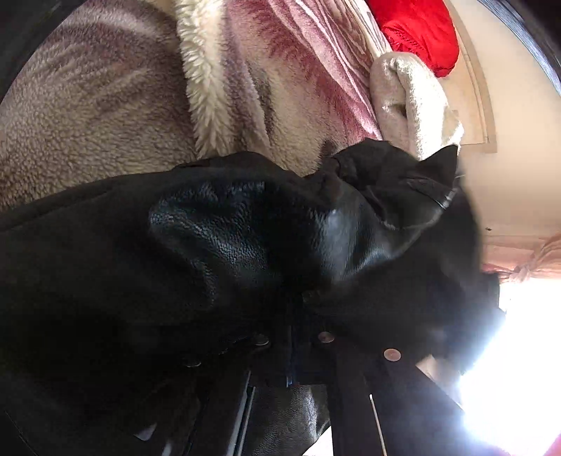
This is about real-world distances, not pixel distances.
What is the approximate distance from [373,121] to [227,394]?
330 millimetres

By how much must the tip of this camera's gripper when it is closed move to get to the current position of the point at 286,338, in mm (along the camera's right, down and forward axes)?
(2, 5, -53)

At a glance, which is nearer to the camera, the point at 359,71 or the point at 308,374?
the point at 308,374

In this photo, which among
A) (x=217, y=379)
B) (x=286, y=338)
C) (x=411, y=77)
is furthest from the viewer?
(x=411, y=77)

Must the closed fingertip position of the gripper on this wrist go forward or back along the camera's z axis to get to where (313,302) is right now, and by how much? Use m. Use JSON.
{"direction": "back", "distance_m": 0.032}

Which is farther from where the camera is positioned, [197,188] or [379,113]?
[379,113]

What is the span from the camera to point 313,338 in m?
0.080

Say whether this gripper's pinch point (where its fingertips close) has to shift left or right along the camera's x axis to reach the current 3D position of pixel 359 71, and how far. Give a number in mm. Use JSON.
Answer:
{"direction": "right", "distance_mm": 111}

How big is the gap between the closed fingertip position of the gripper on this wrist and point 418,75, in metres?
0.359

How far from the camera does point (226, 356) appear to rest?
6.8 cm

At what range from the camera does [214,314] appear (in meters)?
0.073

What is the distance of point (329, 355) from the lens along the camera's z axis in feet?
0.231

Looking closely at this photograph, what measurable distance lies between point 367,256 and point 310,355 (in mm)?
54

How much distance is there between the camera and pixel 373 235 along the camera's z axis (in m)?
0.100

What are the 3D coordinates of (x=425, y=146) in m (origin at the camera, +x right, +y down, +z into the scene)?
(0.215, -0.134, 0.247)

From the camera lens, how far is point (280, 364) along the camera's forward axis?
2.65 inches

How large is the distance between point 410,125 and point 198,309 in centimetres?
32.2

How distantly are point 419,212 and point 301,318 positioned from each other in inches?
3.48

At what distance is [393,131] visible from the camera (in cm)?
25.6

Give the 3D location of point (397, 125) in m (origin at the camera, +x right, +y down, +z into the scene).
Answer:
(0.167, -0.159, 0.246)

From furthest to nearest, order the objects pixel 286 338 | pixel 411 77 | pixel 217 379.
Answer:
1. pixel 411 77
2. pixel 286 338
3. pixel 217 379

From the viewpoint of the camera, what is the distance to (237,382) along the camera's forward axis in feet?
0.182

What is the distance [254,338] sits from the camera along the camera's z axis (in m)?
0.077

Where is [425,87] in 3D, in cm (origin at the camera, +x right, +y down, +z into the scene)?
(23.8, -24.5, 22.8)

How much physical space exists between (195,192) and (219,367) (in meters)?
0.058

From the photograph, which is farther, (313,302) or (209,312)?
(313,302)

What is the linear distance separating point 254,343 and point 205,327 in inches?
0.76
